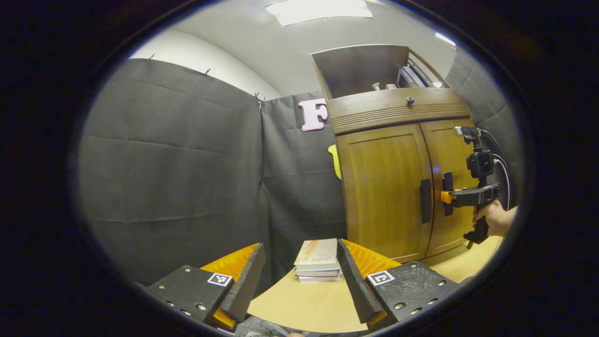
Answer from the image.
Checking the surface at 258,198 against the wooden double-door shoe cabinet at pixel 389,187, the farther from the camera turns out to be the surface at 258,198.
Checking the knob at pixel 409,100 against the surface at 323,201, the farther from the camera turns out to be the surface at 323,201.
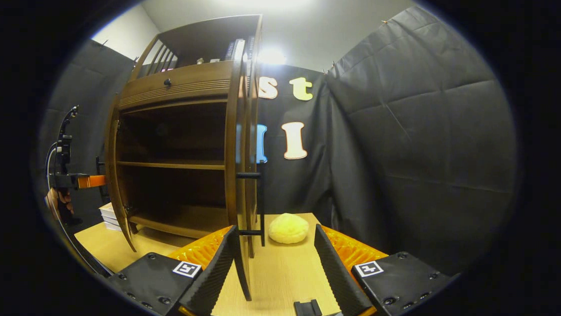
Checking the tabletop at pixel 276,277 against the surface at 198,201, the farther from the camera turns out to be the surface at 198,201.
Checking the shoe cabinet at pixel 176,141 against the surface at 191,258, the farther from the camera turns out to be the shoe cabinet at pixel 176,141.
